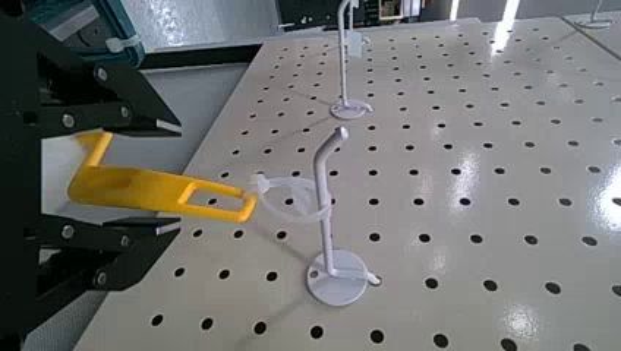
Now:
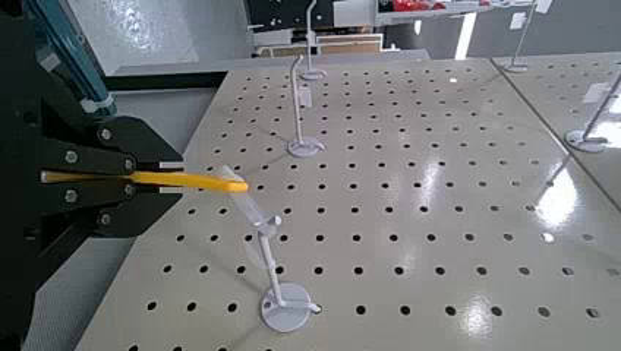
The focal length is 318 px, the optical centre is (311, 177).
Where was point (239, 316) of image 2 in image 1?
[280, 286]
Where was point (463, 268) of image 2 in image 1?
[562, 237]
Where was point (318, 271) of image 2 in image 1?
[374, 238]
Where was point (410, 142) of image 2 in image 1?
[474, 102]
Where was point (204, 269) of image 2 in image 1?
[238, 234]
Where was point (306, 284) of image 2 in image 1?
[361, 252]
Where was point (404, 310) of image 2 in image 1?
[489, 285]
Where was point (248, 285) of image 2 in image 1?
[290, 252]
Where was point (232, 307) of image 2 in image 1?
[271, 276]
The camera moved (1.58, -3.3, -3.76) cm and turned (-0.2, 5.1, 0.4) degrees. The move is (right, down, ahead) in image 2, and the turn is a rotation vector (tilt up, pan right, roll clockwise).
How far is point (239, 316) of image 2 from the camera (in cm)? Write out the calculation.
Same point in image 1: (280, 286)
Lens distortion: small
Corrected for the turn = (280, 286) rotated by (0.2, -5.1, -0.4) degrees = (252, 286)
Parallax in y = 286 - 316 = -30 px
Pixels from centre = 286 - 177 = 109 px
Depth = (focal length * move down - pixels from centre * move ahead) / parallax = (318 * (-3.3) - 109 * (-3.76)) / (-30) = (-1049.4 - (-409.84)) / (-30) = -639.56 / (-30) = 21.3 cm
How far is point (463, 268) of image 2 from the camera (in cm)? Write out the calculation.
Same point in image 1: (562, 237)
Lens distortion: small
Corrected for the turn = (562, 237) rotated by (0.2, -5.1, -0.4) degrees = (519, 231)
Parallax in x = 519 - 463 = 56 px
Pixels from centre = 519 - 311 = 208 px
Depth = (focal length * move right - pixels from centre * move ahead) / parallax = (318 * 1.58 - 208 * (-3.76)) / 56 = (502.44 - (-782.08)) / 56 = 1284.52 / 56 = 22.9 cm
